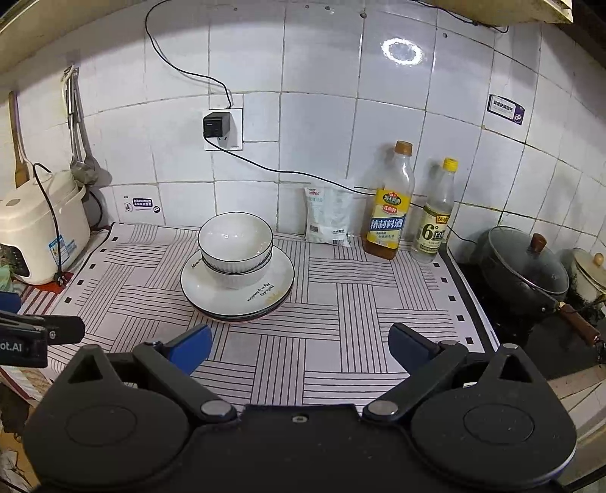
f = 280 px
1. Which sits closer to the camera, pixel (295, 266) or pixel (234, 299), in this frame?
pixel (234, 299)
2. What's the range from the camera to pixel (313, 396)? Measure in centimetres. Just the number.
36.7
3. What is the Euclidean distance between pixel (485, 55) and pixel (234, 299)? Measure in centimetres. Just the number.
72.9
